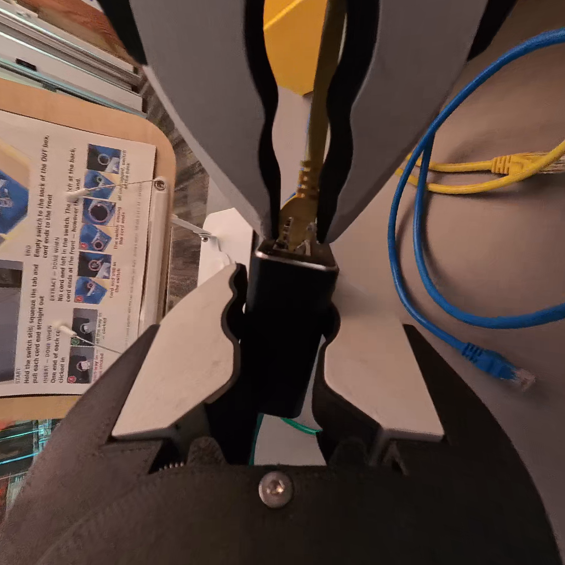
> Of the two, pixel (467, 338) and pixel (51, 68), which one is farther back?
pixel (51, 68)
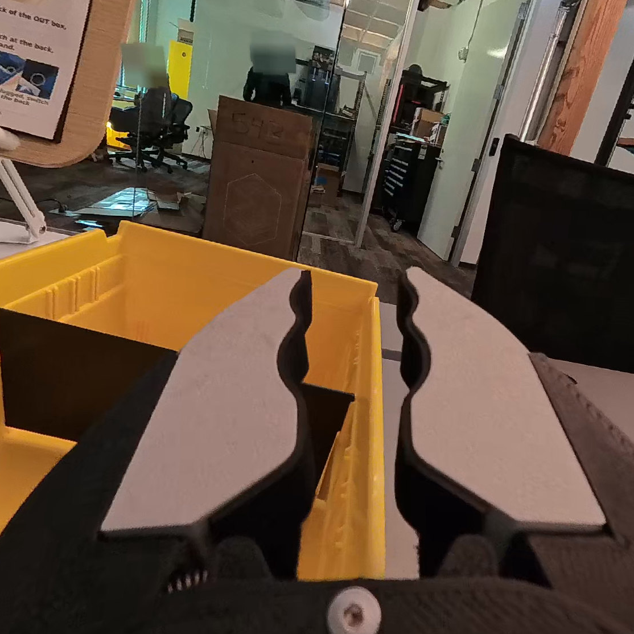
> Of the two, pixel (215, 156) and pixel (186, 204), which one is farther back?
pixel (186, 204)
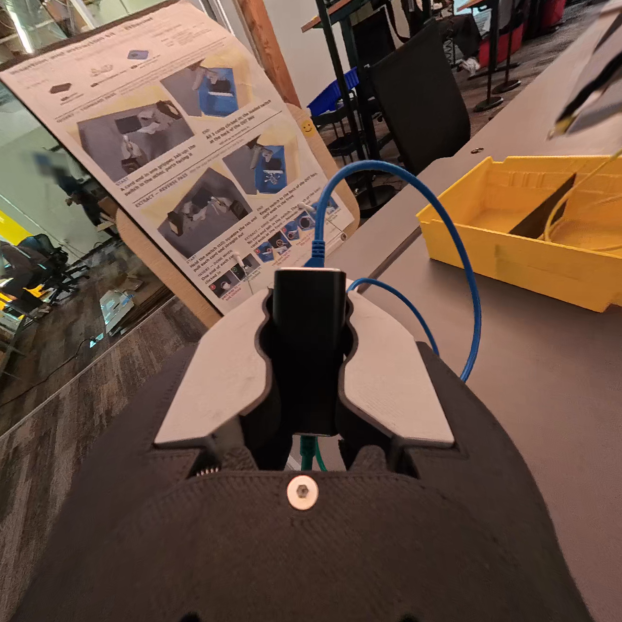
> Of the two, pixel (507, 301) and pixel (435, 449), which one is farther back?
pixel (507, 301)
